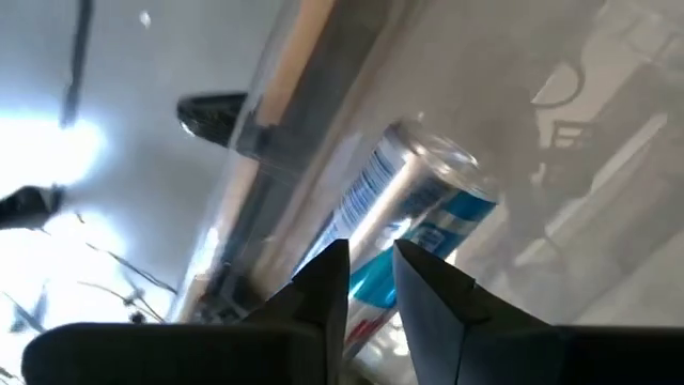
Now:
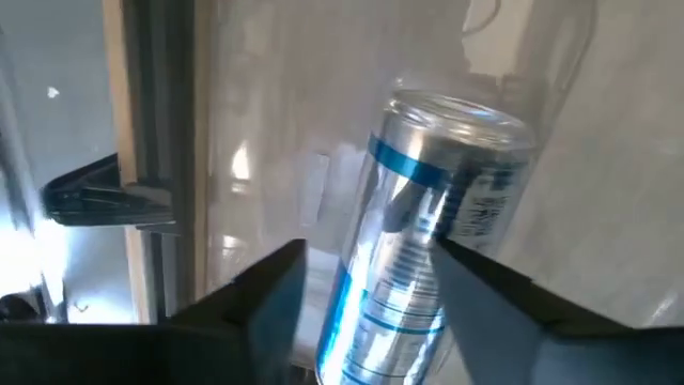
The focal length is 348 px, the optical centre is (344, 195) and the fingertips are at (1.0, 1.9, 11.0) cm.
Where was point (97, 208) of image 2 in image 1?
[222, 129]
